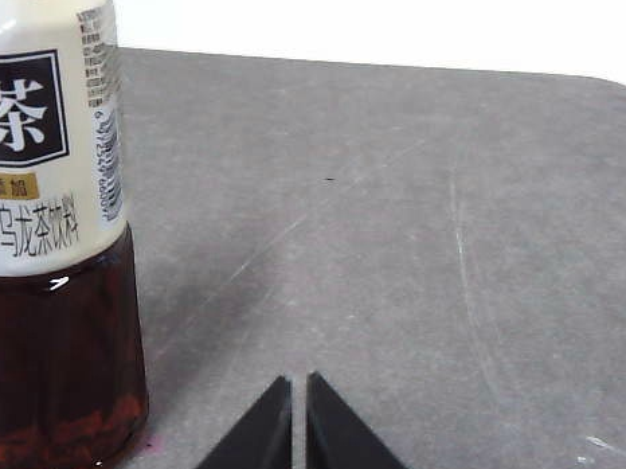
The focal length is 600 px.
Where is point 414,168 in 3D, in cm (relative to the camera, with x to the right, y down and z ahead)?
(7.9, -5.2, 47.9)

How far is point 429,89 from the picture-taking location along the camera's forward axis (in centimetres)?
64.6

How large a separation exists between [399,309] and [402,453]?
95 mm

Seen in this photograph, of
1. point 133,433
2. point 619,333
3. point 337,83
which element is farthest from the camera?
point 337,83

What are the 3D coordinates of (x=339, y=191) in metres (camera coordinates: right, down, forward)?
(0.019, -0.031, 0.435)

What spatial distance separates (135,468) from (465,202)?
0.30 meters

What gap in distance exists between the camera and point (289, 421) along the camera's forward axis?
106mm

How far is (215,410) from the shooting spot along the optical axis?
25.8 centimetres

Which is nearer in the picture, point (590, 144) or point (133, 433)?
point (133, 433)

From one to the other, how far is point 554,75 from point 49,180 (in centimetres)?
69.0

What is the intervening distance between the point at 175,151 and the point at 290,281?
179mm

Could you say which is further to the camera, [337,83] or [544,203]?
[337,83]

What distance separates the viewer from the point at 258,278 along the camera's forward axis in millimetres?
339

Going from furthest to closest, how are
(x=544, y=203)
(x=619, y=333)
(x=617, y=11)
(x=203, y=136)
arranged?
(x=617, y=11) → (x=203, y=136) → (x=544, y=203) → (x=619, y=333)

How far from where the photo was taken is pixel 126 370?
0.21 metres

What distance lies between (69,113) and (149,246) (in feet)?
0.68

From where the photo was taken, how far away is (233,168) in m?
0.45

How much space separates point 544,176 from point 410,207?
0.13 m

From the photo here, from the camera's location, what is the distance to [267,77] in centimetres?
63.1

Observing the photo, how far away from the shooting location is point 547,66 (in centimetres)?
71.3

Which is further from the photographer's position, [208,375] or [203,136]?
[203,136]

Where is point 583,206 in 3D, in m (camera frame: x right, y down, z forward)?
(0.198, -0.020, 0.452)

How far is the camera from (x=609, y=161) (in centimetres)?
52.6
